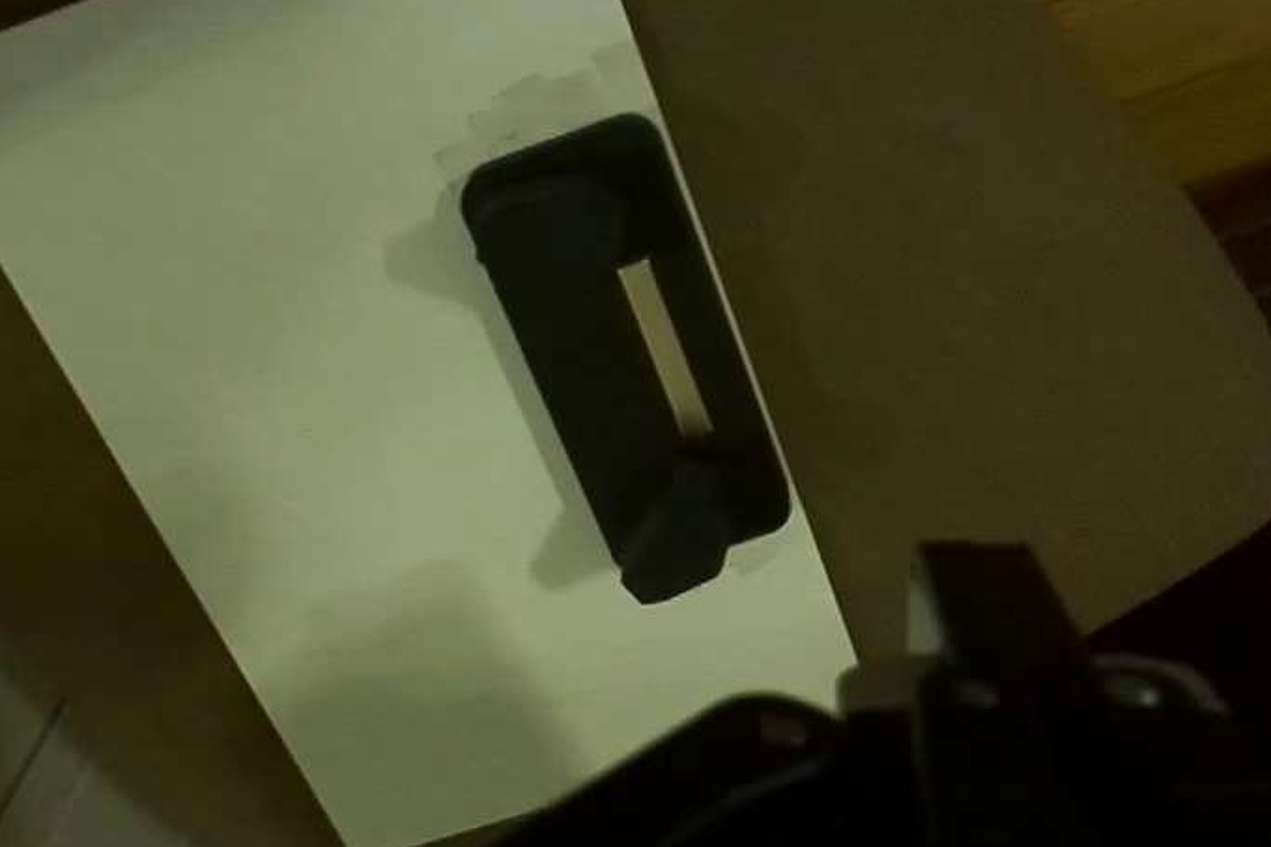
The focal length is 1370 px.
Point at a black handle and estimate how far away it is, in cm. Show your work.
Position in the image: (576, 214)
Endpoints: (549, 141), (710, 578)
Apparent size = √((710 - 549)² + (578 - 141)²) = 466 px
True size ≈ 13.3 cm
Depth = focal length × true size / apparent size = 1370 × 13.3 / 466 = 39.1 cm
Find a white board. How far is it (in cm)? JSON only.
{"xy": [212, 143], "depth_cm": 38.4}
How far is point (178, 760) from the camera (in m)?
0.490
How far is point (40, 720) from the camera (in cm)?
68.2
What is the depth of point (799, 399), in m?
0.430
